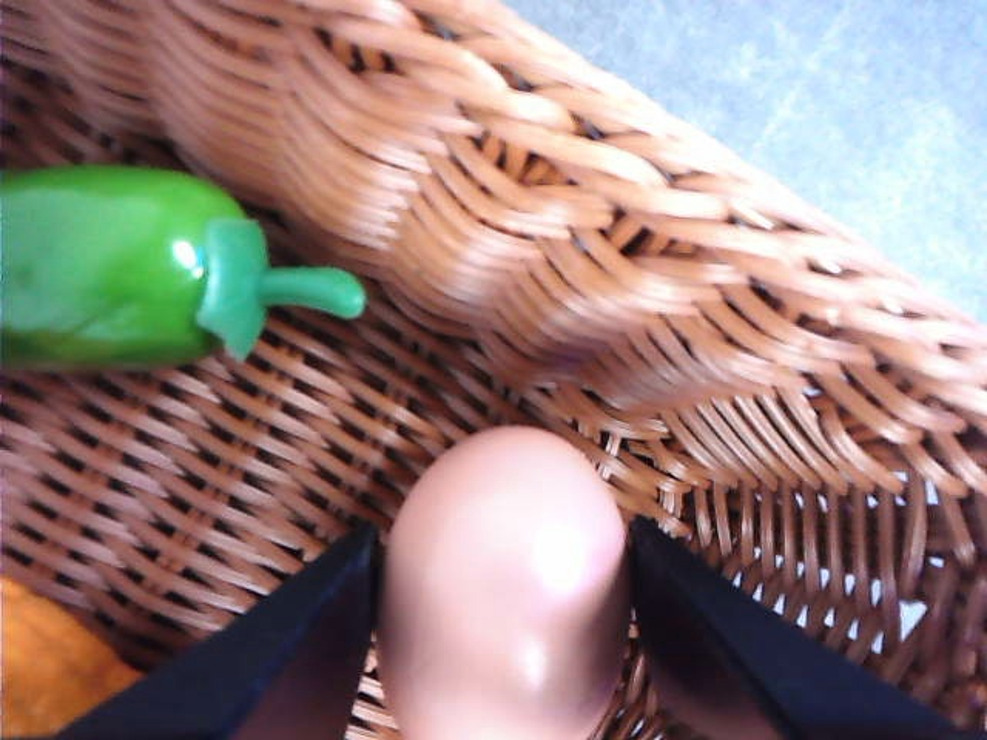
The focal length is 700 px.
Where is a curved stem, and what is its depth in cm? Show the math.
Position in the image: (315, 289)
Edge pixels: (259, 280), (364, 297)
Span in pixels = √((364 − 259)² + (297 − 280)²) = 106 px
True span ≈ 1.6 cm
Distance from the camera = focal length × true span / span in pixels = 700 × 1.6 / 106 = 10.6 cm
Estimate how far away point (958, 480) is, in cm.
10.6
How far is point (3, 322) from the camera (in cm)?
9.8
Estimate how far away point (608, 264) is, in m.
0.099
